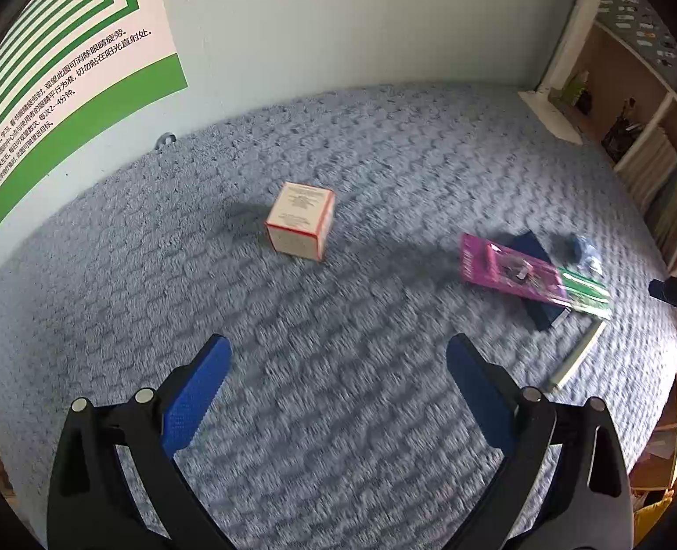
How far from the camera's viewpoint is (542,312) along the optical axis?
7.03 inches

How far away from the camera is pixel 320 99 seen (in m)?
0.29

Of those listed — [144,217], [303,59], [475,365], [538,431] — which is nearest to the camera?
[538,431]

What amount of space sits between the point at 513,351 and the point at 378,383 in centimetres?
11.5

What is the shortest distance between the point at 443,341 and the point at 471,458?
9.8 centimetres

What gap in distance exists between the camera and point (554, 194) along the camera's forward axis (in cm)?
24.7

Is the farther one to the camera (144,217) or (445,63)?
(445,63)

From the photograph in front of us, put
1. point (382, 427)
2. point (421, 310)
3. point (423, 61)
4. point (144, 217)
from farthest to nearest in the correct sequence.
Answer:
1. point (423, 61)
2. point (144, 217)
3. point (421, 310)
4. point (382, 427)

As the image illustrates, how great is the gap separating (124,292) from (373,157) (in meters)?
0.27

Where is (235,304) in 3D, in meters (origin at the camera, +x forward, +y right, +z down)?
(0.192, -0.077, 0.022)

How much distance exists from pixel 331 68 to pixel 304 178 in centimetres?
17.5

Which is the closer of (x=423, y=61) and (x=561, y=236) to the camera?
(x=561, y=236)

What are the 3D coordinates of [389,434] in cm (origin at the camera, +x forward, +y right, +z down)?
(16.1, 3.5, 11.0)

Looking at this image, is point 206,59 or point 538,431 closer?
point 538,431

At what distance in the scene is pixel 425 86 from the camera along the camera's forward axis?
12.34 inches

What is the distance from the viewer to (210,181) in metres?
0.24

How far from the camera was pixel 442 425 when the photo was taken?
0.533 feet

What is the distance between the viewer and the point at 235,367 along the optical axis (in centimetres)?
17.5

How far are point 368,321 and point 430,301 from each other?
0.05 meters

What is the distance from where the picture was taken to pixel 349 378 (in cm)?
17.6

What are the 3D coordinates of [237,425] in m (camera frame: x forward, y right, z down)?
(0.159, -0.070, 0.105)

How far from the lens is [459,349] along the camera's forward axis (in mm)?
99

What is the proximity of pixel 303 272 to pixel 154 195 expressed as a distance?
189 mm
